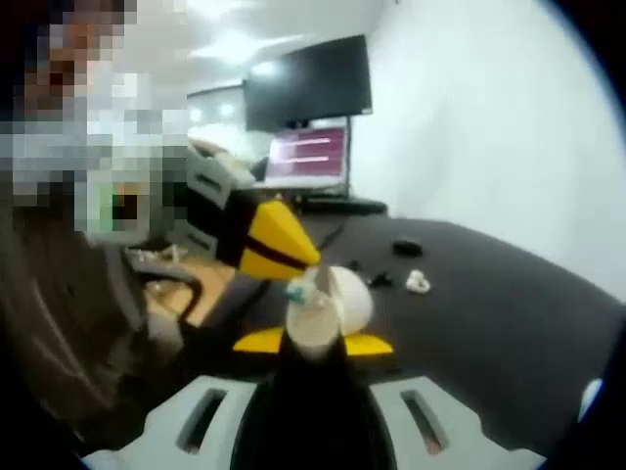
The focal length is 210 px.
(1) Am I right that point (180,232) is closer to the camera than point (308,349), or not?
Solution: no
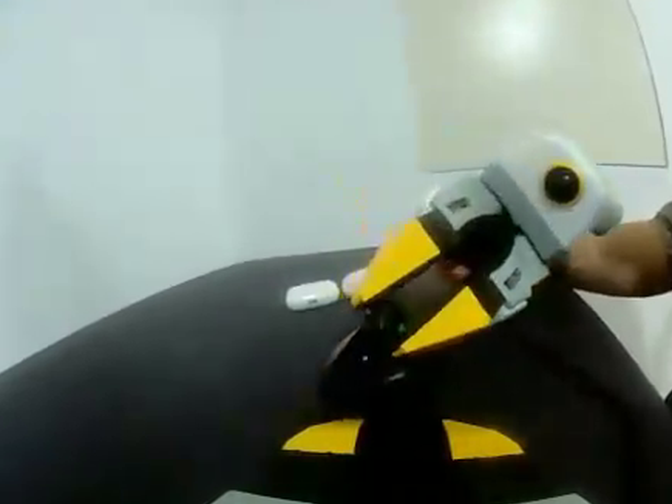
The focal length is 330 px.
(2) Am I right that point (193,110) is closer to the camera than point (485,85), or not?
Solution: no
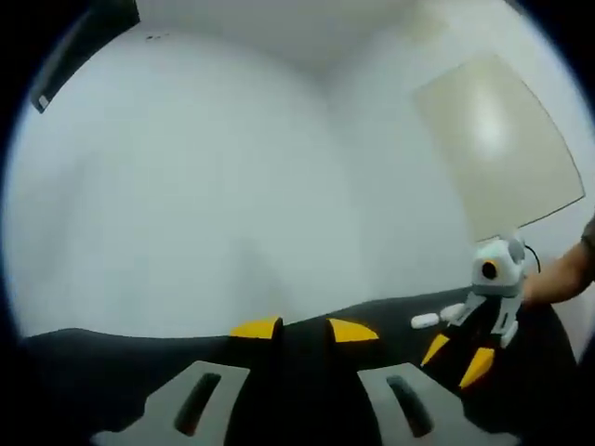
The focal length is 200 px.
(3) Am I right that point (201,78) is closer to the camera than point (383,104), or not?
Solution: yes
